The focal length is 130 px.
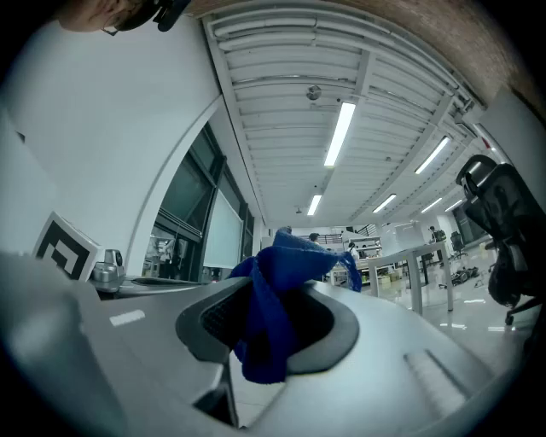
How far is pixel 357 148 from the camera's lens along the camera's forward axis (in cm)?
208.2

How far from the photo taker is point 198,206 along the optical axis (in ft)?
4.89

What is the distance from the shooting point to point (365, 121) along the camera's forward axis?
156.9 cm

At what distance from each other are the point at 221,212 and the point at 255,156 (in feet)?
4.15

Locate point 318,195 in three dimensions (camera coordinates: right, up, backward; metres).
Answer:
(1.147, 0.469, -2.960)

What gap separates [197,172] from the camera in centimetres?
143.6

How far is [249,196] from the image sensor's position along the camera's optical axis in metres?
3.22

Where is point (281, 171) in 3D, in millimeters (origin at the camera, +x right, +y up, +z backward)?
(251, 960, -2759)

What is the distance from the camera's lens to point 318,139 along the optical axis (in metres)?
2.01

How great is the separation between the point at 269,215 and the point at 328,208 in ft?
7.00

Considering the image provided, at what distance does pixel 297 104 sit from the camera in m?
1.50

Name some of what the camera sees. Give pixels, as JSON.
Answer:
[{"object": "office chair", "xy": [503, 230]}, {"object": "cloth", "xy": [269, 333]}]

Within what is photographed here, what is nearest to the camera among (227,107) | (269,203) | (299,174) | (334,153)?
(227,107)

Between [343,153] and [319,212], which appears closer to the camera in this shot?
[343,153]

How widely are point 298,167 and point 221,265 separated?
95.76 inches

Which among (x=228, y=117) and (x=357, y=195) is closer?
(x=228, y=117)

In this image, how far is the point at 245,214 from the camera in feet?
10.81

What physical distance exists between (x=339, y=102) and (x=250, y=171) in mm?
1989
